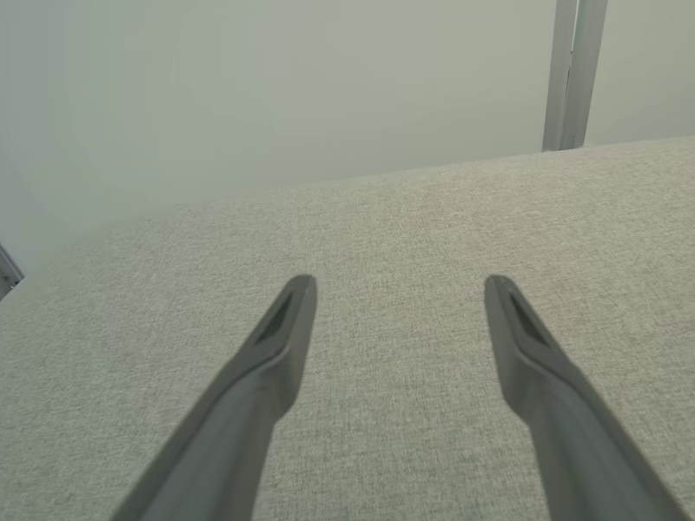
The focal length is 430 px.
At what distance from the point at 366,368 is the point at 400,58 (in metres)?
0.523

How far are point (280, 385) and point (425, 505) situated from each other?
0.103 metres

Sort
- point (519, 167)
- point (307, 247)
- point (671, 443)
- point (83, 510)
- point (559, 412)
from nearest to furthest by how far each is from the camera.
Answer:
point (559, 412)
point (671, 443)
point (83, 510)
point (307, 247)
point (519, 167)

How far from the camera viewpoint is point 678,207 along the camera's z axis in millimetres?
260

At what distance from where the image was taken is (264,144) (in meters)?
0.670

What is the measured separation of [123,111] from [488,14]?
0.536 metres

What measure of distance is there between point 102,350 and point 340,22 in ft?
1.665

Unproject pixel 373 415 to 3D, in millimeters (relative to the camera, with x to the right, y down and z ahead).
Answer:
(11, 67, 181)

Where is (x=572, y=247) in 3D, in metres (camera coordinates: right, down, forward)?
(0.136, -0.008, 0.245)

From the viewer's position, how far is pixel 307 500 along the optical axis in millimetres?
159

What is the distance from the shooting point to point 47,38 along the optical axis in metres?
0.581

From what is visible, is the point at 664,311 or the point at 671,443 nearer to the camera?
the point at 671,443

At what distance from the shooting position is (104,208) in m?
0.730

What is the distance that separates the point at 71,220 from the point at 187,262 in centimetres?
56.0

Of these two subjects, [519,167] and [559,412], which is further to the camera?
[519,167]

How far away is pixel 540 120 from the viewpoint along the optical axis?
0.647 m

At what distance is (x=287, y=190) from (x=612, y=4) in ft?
1.755

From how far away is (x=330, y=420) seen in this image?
183mm

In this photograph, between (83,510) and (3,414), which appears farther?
(3,414)

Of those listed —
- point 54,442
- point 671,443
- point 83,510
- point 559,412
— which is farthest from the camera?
point 54,442

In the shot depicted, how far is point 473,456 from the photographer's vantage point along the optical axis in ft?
0.522

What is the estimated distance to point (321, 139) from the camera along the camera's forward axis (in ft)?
2.181

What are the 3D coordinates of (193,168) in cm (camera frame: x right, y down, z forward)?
(-24.2, -14.5, 69.1)
